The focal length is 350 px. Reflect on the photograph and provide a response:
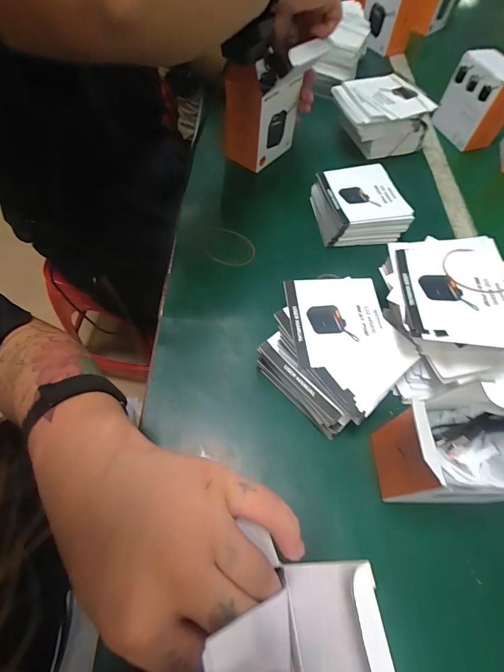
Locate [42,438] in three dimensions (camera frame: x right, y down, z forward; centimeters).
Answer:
(-13.1, 6.4, 21.6)

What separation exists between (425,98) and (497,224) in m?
0.42

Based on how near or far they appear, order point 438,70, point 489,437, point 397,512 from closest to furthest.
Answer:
1. point 489,437
2. point 397,512
3. point 438,70

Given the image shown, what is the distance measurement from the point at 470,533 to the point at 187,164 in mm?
704

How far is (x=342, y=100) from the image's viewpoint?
531 mm

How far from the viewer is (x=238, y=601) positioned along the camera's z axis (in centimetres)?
16.2

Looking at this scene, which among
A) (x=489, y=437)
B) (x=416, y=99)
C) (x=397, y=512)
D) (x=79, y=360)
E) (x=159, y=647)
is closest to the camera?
(x=159, y=647)

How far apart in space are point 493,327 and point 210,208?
1.438ft

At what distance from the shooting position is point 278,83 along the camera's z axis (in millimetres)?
457

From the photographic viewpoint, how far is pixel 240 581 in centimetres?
16.6

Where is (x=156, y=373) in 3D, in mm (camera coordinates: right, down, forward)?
(-105, 42, 381)

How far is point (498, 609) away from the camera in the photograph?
29.1cm

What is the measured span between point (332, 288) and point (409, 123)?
1.142ft

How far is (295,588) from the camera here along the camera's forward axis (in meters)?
0.19

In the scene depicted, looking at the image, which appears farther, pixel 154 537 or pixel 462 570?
pixel 462 570

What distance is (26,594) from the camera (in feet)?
1.22

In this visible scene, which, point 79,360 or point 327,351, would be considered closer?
point 79,360

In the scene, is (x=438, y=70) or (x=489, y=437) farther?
(x=438, y=70)

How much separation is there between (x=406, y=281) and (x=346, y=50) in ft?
1.63

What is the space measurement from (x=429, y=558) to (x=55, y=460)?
0.32 meters

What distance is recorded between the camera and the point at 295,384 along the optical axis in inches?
13.37

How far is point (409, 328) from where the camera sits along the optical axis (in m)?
0.32

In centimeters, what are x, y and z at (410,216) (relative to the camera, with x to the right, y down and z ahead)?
(20.8, -15.7, 45.6)
